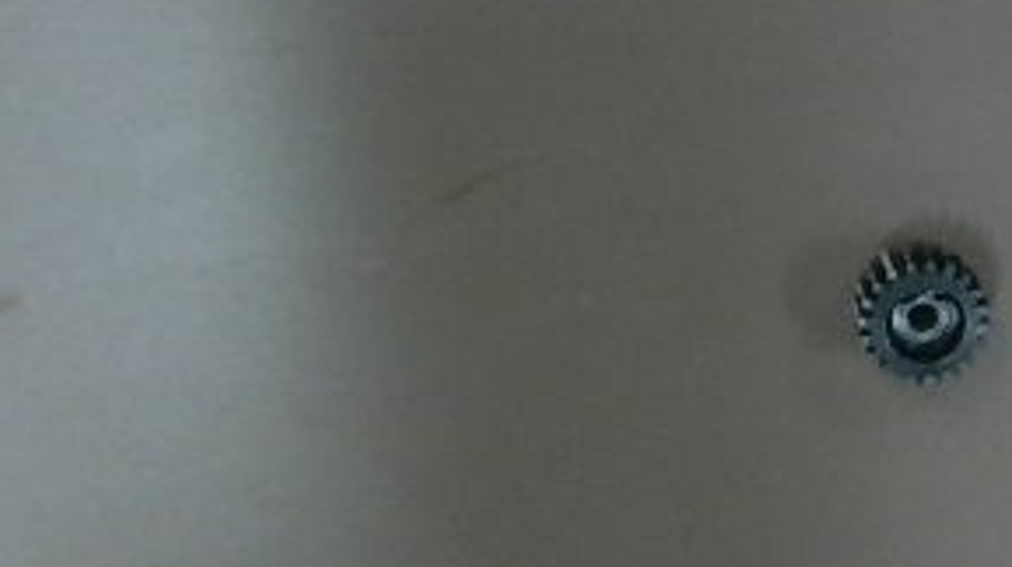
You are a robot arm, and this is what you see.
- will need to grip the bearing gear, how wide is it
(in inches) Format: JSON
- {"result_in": 0.9}
